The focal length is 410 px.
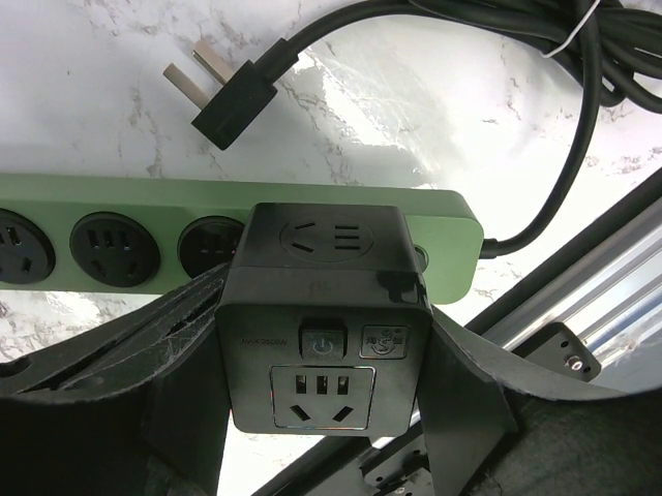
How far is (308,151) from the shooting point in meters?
0.205

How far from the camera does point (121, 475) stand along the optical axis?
0.065 metres

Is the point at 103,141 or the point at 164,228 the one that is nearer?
the point at 164,228

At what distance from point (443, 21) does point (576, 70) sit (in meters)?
0.071

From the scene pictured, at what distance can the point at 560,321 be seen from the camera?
0.948ft

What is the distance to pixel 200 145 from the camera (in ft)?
0.642

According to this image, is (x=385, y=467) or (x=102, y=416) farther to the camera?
(x=385, y=467)

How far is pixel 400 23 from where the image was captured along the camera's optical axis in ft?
0.606

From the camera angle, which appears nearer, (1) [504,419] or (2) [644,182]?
(1) [504,419]

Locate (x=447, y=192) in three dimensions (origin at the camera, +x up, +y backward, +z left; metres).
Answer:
(0.025, -0.182, -0.053)

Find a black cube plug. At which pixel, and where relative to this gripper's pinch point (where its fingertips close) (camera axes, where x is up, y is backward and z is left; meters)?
(326,320), offset (0.001, 0.041, -0.001)

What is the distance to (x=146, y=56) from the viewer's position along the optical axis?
175mm

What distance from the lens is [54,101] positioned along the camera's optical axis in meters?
0.177

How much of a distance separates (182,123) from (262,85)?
0.175ft

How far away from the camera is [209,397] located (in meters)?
0.107

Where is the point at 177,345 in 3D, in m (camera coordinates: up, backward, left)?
(-0.023, -0.098, 0.037)

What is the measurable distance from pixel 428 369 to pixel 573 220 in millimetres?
191

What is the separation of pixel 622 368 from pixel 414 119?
0.276m
